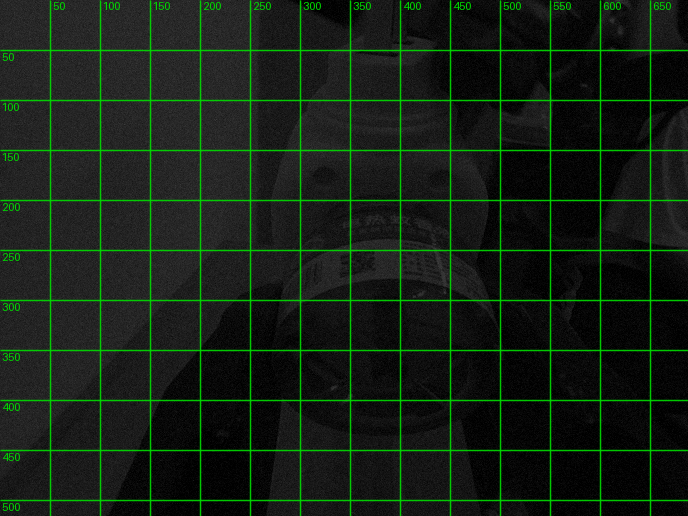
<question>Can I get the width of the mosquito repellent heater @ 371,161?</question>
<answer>approximately 5.2 cm</answer>
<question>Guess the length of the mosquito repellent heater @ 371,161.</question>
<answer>approximately 7.8 cm</answer>
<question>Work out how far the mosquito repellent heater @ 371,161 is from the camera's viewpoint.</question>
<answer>approximately 9.5 cm</answer>
